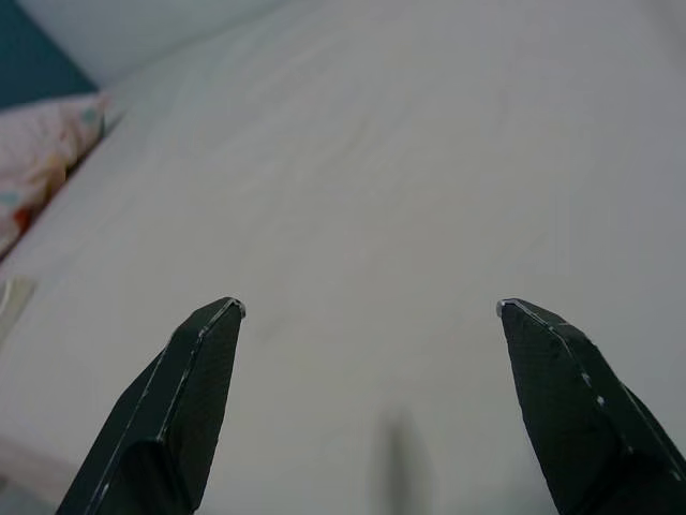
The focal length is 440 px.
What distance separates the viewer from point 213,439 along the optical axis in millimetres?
90

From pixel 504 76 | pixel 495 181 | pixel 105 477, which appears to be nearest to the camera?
pixel 105 477

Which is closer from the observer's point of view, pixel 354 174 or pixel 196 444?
pixel 196 444

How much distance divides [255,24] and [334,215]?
76.2cm

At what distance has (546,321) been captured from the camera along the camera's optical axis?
0.091 meters

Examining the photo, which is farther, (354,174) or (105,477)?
(354,174)

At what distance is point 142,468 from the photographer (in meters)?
0.066

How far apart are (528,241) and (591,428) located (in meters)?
0.219

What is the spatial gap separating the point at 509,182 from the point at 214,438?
285 millimetres

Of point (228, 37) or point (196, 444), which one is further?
point (228, 37)

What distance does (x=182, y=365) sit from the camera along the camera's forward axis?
0.254 ft

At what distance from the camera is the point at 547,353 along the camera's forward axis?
0.288 ft

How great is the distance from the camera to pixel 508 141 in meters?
0.347

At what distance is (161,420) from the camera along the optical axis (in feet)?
0.222

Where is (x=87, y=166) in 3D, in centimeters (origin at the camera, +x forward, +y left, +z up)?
(86.0, 50.1, 17.5)

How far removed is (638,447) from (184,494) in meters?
0.072

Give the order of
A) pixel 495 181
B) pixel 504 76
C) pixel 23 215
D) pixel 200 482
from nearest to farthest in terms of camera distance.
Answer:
pixel 200 482 < pixel 495 181 < pixel 504 76 < pixel 23 215

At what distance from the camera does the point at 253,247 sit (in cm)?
43.1

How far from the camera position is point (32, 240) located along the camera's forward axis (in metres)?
0.767

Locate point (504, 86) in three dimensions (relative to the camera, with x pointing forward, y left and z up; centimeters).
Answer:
(40.0, -14.9, 15.6)

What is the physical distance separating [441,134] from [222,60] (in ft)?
2.199

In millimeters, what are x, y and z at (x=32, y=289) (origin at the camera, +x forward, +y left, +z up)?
(635, 450, -49)

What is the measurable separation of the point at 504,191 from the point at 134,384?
0.955ft
